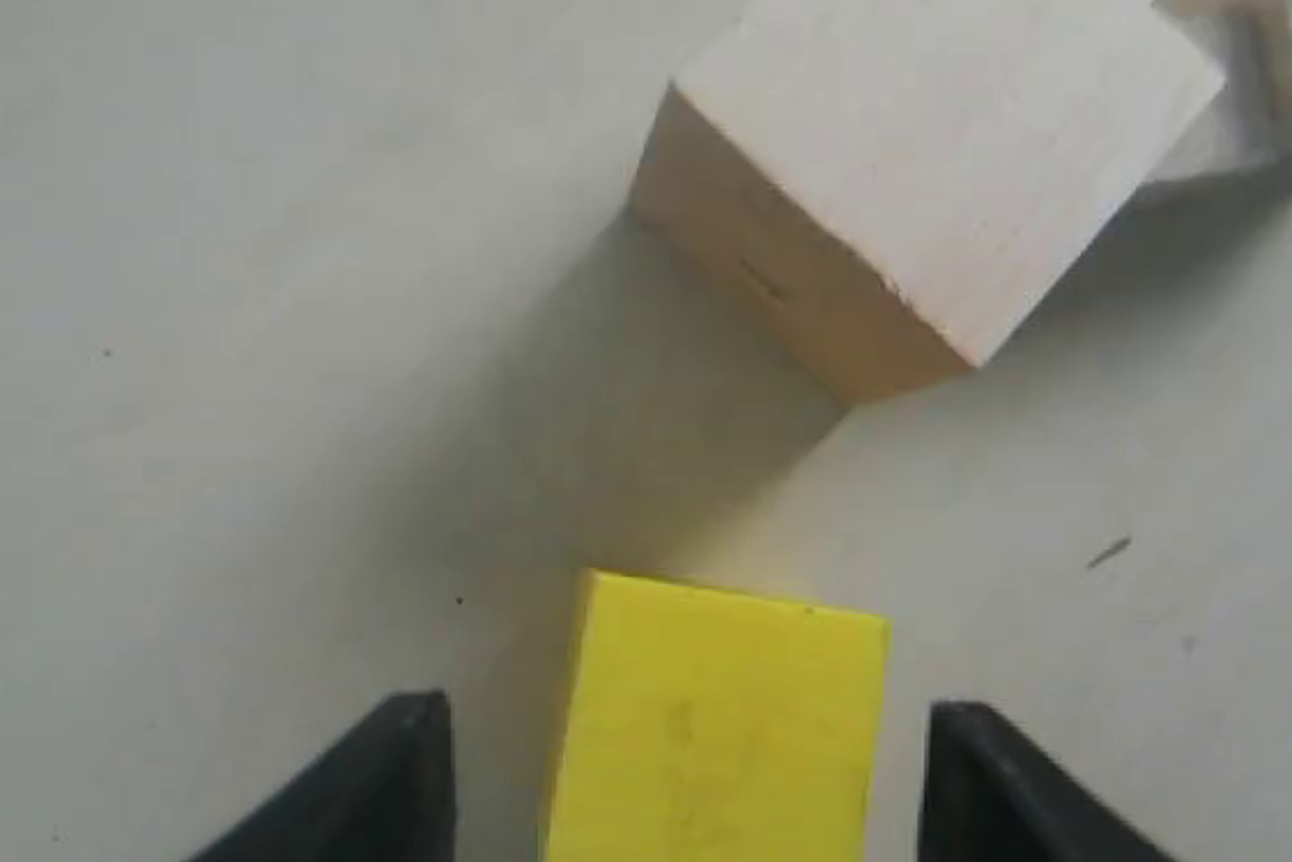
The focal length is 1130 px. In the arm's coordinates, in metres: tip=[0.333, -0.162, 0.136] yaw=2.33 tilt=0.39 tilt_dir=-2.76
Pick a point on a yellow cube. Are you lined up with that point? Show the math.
Yellow cube: pixel (718, 745)
Spot straight below the gripper: (625, 655)
Gap right in the picture ≈ 0.017 m
Gap up in the picture ≈ -0.017 m
Picture right, in the arm's axes = (cos(yaw), sin(yaw)) = (cos(2.33), sin(2.33)) = (-0.688, 0.725)
Picture up, in the arm's axes = (-sin(yaw), cos(yaw)) = (-0.725, -0.688)
Move = gap right × picture right + gap up × picture up = 0.017 × (-0.688, 0.725) + (-0.017) × (-0.725, -0.688) = (0.001, 0.024) m
Goal = tip + move = (0.333, -0.162) + (0.001, 0.024) = (0.334, -0.138) m
Distance to move = √(0.001² + 0.024²) = 0.024 m
Lined up (within 0.02 m)? 0.024 ≥ 0.02, so no
